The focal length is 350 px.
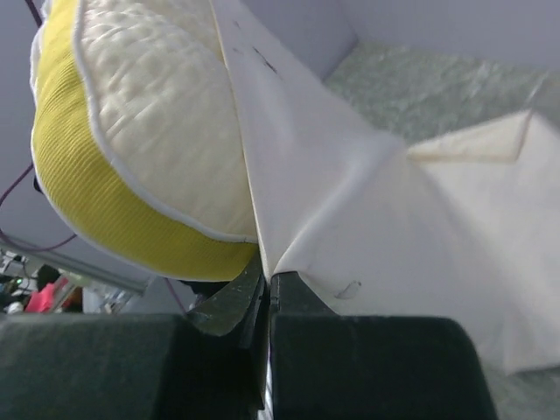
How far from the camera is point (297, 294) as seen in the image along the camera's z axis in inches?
3.53

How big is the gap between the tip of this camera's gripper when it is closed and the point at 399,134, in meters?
0.663

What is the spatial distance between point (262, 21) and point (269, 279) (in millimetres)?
927

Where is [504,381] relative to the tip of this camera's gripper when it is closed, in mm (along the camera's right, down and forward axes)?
(283, 202, 284)

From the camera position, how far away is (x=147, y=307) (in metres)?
1.002

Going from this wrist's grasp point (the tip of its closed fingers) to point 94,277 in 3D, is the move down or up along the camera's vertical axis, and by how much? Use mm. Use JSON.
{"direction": "down", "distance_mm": 174}

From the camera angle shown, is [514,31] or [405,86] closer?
[514,31]

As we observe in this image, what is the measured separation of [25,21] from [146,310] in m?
0.745

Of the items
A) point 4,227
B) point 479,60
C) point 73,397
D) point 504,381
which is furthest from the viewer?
point 4,227

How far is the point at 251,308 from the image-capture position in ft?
0.265

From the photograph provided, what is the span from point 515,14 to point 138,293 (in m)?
1.116

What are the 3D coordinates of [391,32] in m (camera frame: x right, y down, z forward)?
(0.267, -0.448, 0.870)

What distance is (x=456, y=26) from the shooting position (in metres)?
0.682

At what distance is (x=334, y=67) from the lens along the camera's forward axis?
1029 mm

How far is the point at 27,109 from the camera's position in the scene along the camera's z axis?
711mm

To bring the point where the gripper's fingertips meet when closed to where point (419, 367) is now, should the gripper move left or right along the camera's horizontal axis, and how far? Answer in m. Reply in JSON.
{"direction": "right", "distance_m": 0.017}

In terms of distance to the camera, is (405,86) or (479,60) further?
(405,86)

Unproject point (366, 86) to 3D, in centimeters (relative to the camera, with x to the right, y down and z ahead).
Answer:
(20.5, -31.5, 88.5)

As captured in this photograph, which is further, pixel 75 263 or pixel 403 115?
pixel 75 263

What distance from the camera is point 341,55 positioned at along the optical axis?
40.31 inches

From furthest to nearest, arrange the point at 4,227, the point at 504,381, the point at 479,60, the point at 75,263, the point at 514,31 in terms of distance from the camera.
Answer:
the point at 75,263, the point at 4,227, the point at 479,60, the point at 514,31, the point at 504,381

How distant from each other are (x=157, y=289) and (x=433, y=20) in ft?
3.238

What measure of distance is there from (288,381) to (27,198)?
962 mm

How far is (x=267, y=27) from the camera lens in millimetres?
892

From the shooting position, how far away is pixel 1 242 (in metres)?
0.798

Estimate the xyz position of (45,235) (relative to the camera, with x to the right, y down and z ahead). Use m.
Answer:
(-0.596, 0.068, 0.840)

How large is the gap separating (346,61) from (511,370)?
2.785 ft
